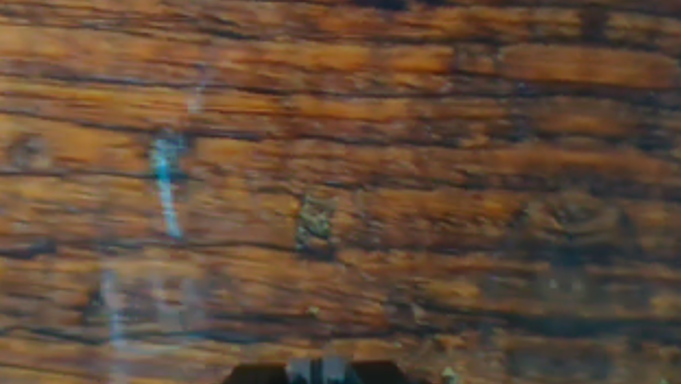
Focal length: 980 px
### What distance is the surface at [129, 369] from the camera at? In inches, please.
18.4 inches.

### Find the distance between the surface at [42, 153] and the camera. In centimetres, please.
44.7 centimetres.

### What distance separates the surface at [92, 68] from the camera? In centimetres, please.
44.3 centimetres.

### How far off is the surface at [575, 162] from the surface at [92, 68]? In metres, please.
0.230 metres.

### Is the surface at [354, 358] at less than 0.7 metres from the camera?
Yep.

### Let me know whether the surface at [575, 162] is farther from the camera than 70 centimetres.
Nope.

